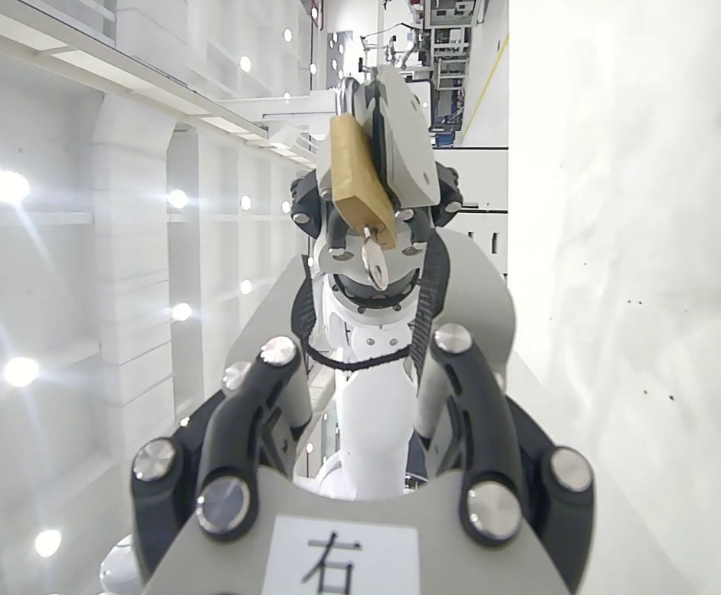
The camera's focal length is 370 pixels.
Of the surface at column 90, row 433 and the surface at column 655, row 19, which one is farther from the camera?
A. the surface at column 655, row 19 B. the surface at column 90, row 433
B. the surface at column 90, row 433
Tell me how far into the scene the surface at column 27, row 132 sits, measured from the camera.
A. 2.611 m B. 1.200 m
A. 2.611 m
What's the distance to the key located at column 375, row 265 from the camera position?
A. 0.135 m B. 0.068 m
A. 0.135 m
